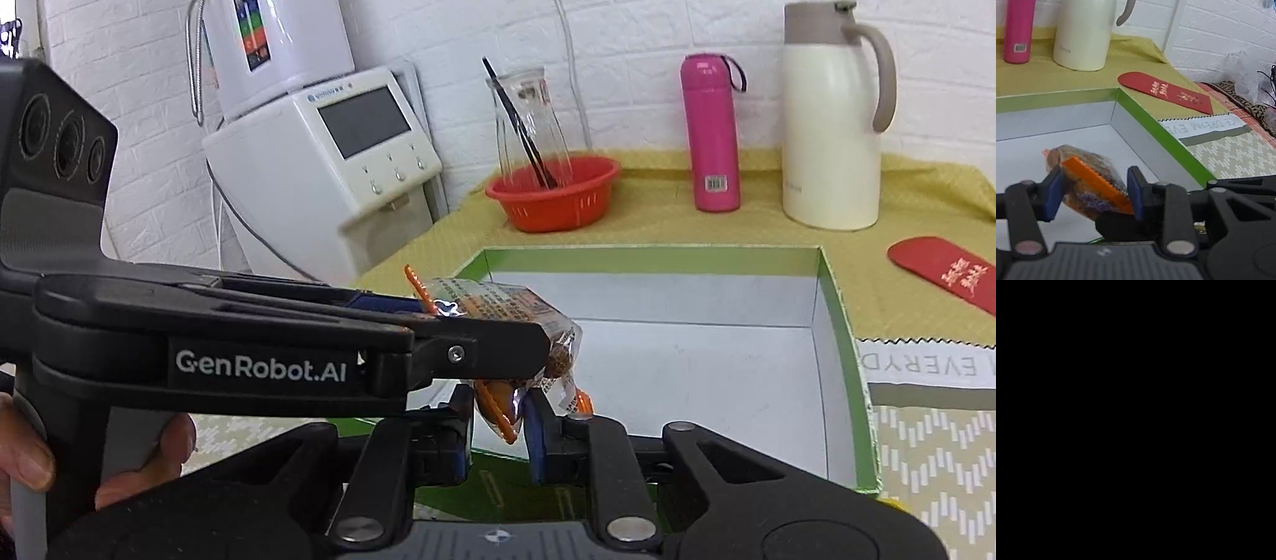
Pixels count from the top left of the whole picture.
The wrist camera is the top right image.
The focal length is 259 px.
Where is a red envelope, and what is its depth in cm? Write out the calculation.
Position in the image: (1164, 91)
Endpoints: (1120, 75), (1212, 106)
Apparent size = √((1212 − 1120)² + (106 − 75)²) = 97 px
True size ≈ 23.1 cm
Distance = focal length × true size ÷ apparent size = 259 × 23.1 ÷ 97 = 61.7 cm
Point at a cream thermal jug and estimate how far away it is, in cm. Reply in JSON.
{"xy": [1085, 17], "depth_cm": 53.8}
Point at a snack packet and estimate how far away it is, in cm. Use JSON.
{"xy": [1087, 177], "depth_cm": 13.3}
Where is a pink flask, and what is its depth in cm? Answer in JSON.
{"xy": [1020, 19], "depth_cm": 51.2}
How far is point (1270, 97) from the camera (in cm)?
92.1
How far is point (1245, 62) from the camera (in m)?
0.968
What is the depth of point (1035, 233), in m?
0.065
